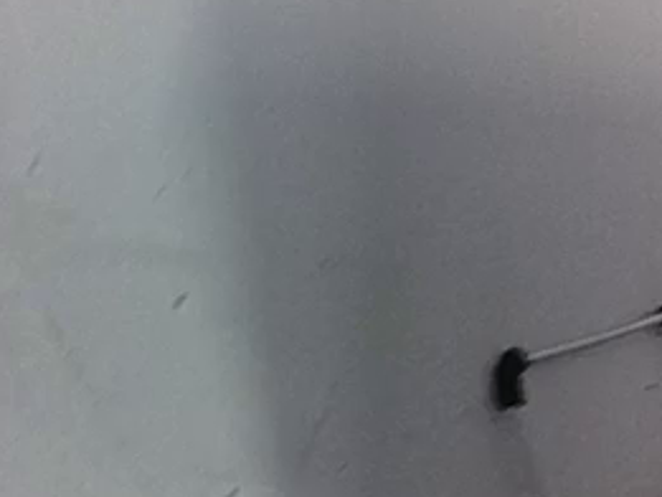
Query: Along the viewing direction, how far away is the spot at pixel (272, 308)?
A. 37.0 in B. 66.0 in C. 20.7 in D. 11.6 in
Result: D
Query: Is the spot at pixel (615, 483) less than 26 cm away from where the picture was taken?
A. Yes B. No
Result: B
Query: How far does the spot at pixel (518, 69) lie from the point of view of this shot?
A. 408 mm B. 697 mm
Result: A
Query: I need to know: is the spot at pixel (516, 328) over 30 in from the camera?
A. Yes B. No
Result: B
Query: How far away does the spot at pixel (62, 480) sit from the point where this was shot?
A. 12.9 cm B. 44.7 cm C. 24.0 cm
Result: C
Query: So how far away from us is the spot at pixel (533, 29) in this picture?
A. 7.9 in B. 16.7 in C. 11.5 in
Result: B
